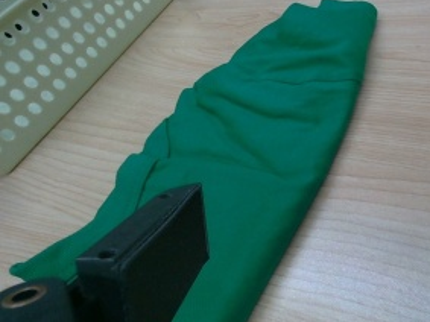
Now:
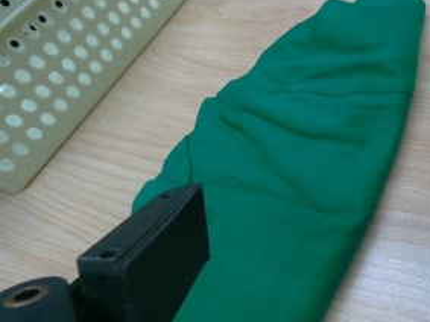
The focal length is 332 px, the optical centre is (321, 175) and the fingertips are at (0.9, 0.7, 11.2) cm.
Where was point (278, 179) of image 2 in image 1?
[245, 151]
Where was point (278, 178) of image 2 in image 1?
[245, 150]
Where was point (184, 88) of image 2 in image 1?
[165, 82]
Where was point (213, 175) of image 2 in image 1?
[189, 150]
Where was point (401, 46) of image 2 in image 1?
[352, 43]
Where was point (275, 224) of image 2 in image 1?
[241, 186]
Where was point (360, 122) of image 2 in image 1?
[316, 104]
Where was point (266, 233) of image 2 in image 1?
[233, 193]
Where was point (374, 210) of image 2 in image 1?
[325, 175]
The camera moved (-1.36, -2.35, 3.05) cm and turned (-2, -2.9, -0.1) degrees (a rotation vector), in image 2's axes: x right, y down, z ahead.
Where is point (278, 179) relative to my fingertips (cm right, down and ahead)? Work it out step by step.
Same point in image 1: (245, 151)
Lens distortion: small
Corrected for the turn = (245, 151) rotated by (2, 2.9, 0.1) degrees = (262, 140)
Disparity in y = 140 − 179 = -39 px
Pixels from centre = 140 − 175 = -35 px
Depth = (focal length × move down − pixels from centre × move ahead) / disparity = (332 × (-2.35) − (-35) × 3.05) / (-39) = (-780.2 − (-106.75)) / (-39) = -673.45 / (-39) = 17.3 cm
Right of the camera = (x − centre x) × depth / focal length = (278 − 321) × 17.3 / 332 = -2.2 cm
Down from the camera = (y − centre y) × depth / focal length = (179 − 175) × 17.3 / 332 = 0.2 cm
Offset = (right, down, depth) − fingertips = (-2.2, 0.2, 17.3) − (0.9, 0.7, 11.2) = (-3.1, -0.5, 6.1) cm
If I closed now, would that point be between the fingertips? no
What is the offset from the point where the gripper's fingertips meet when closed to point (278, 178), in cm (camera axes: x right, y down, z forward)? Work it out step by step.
Same point in image 1: (245, 150)
Lens distortion: small
Corrected for the turn = (245, 150) rotated by (2, 2.9, 0.1) degrees = (262, 139)
Disparity in y = 139 − 178 = -39 px
Pixels from centre = 139 − 175 = -36 px
Depth = (focal length × move down − pixels from centre × move ahead) / disparity = (332 × (-2.35) − (-36) × 3.05) / (-39) = (-780.2 − (-109.8)) / (-39) = -670.4 / (-39) = 17.2 cm
Right of the camera = (x − centre x) × depth / focal length = (278 − 321) × 17.2 / 332 = -2.2 cm
Down from the camera = (y − centre y) × depth / focal length = (178 − 175) × 17.2 / 332 = 0.2 cm
Offset = (right, down, depth) − fingertips = (-2.2, 0.2, 17.2) − (0.9, 0.7, 11.2) = (-3.1, -0.5, 6.0) cm
If I closed now, would that point be between the fingertips? no
